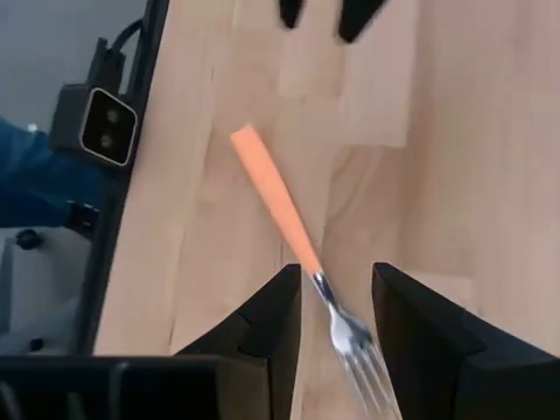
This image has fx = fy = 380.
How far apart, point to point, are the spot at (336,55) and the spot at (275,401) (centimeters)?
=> 24.4 cm
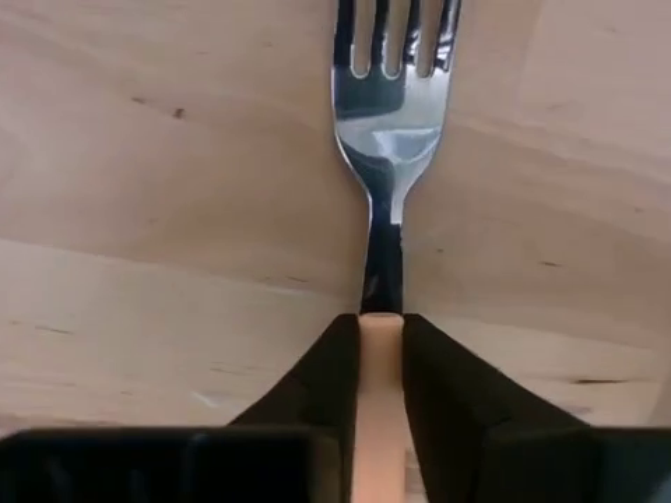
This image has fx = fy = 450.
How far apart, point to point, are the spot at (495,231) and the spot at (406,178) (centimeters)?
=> 2.5 cm
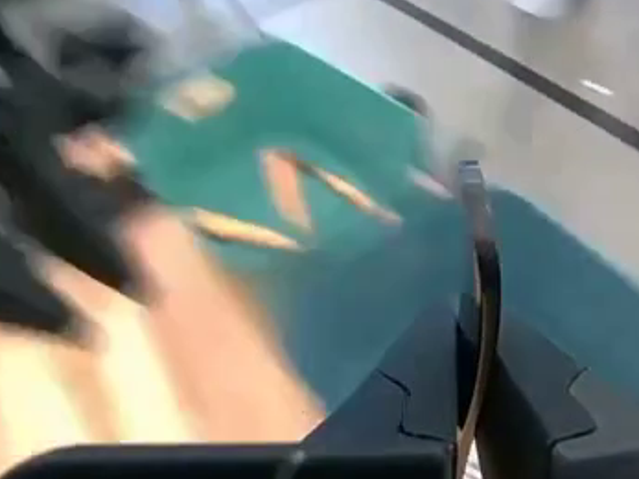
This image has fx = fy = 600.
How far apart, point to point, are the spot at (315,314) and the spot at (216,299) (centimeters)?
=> 18.6 cm
